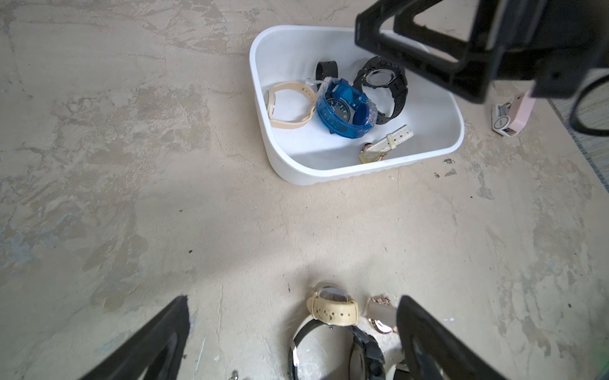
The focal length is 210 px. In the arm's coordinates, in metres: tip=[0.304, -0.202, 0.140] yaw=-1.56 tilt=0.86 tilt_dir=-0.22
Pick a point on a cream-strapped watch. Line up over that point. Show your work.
Cream-strapped watch: pixel (333, 310)
Going straight down, the gripper lands at: (262, 286)
Gap right in the image: about 0.051 m
Gap up in the image: about -0.015 m
Image right, in the arm's axes = (cos(yaw), sin(yaw)) = (cos(-1.56), sin(-1.56)) = (0.011, -1.000)
Image up, in the arm's axes = (-sin(yaw), cos(yaw)) = (1.000, 0.011)
Move = gap right * image right + gap up * image up = 0.051 * (0.011, -1.000) + (-0.015) * (1.000, 0.011) = (-0.014, -0.051) m
New position = tip + move = (0.304, -0.202) + (-0.014, -0.051) = (0.290, -0.253) m
Length of the move = sqrt((-0.014)^2 + (-0.051)^2) = 0.053 m
Lined up already (within 0.02 m)? 0.053 >= 0.02, so no
